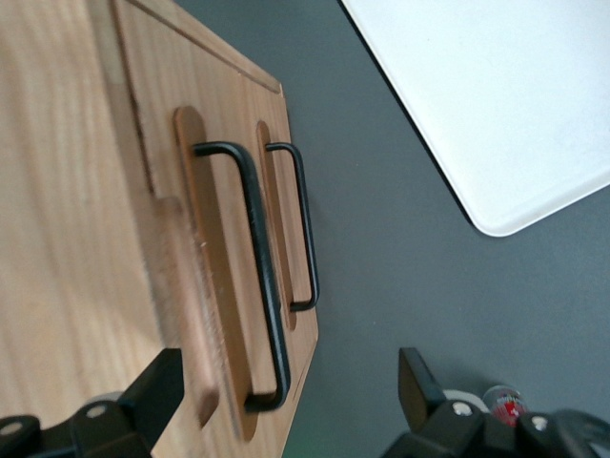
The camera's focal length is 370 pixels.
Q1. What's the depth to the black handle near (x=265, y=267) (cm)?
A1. The depth is 20.4 centimetres.

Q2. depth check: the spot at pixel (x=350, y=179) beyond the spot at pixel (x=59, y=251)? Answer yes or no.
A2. Yes.

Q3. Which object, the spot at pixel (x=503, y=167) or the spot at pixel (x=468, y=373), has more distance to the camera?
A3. The spot at pixel (x=468, y=373), it's more distant.

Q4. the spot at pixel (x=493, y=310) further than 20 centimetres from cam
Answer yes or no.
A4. Yes.

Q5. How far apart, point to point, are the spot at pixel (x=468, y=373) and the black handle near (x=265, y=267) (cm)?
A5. They're about 41.8 centimetres apart.

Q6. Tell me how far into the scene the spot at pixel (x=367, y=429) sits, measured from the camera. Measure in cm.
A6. 54.5 centimetres, roughly.

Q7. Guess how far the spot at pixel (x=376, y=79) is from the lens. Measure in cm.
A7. Its depth is about 43.5 centimetres.

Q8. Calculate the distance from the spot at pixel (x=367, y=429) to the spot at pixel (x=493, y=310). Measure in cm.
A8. About 25.7 centimetres, straight-line.

